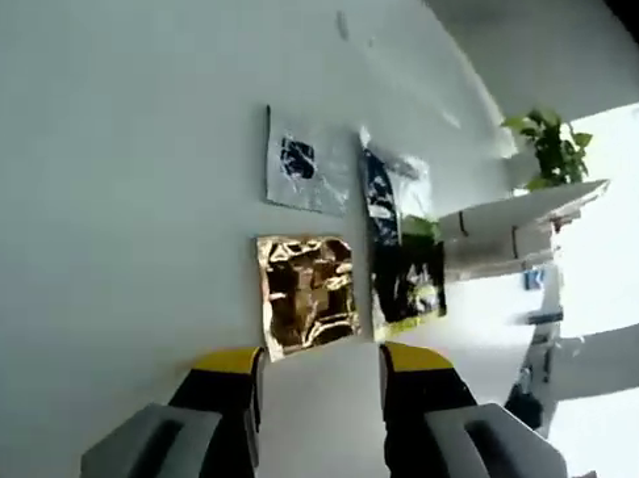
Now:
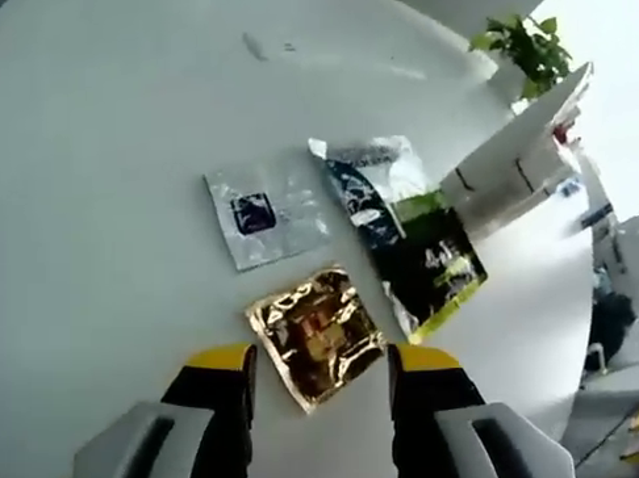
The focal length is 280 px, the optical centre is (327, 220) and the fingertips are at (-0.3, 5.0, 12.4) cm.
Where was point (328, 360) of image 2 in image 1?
[306, 318]
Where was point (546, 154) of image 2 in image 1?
[539, 234]
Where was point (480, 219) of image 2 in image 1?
[460, 263]
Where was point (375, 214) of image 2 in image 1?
[386, 214]
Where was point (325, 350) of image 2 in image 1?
[307, 307]
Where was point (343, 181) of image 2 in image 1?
[372, 174]
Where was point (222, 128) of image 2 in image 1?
[297, 78]
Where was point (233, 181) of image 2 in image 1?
[290, 124]
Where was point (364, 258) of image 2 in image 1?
[364, 245]
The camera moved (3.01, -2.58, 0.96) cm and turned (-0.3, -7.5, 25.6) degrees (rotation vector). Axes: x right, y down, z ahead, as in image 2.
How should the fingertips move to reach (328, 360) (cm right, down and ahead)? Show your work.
In image 1: (306, 318)
Lens distortion: noticeable, but triangulation still works here
Corrected for the turn = (306, 318) rotated by (0.3, 7.5, -25.6) degrees = (386, 309)
Parallax in x = 386 - 328 = 58 px
Pixels from centre = 386 - 327 = 59 px
Depth = (focal length · move right - pixels from centre · move ahead) / parallax = (280 · 3.01 - 59 · 0.96) / 58 = (842.8 - 56.64) / 58 = 786.16 / 58 = 13.6 cm
Right of the camera ≈ 0.0 cm
Down from the camera ≈ 7.5 cm
From the fingertips = (right, down, depth) - fingertips = (0.0, 7.5, 13.6) - (-0.3, 5.0, 12.4) = (0.3, 2.5, 1.2) cm
If I closed now, would that point be between the fingertips? no
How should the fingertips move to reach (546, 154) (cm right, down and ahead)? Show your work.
In image 1: (539, 234)
Lens distortion: noticeable, but triangulation still works here
Corrected for the turn = (539, 234) rotated by (0.3, 7.5, -25.6) degrees = (585, 121)
Parallax in x = 585 - 546 = 39 px
Pixels from centre = 585 - 327 = 258 px
Depth = (focal length · move right - pixels from centre · move ahead) / parallax = (280 · 3.01 - 258 · 0.96) / 39 = (842.8 - 247.68) / 39 = 595.12 / 39 = 15.3 cm
Right of the camera ≈ 16.0 cm
Down from the camera ≈ -4.8 cm
From the fingertips = (right, down, depth) - fingertips = (16.0, -4.8, 15.3) - (-0.3, 5.0, 12.4) = (16.3, -9.8, 2.9) cm
If I closed now, would that point be between the fingertips? no
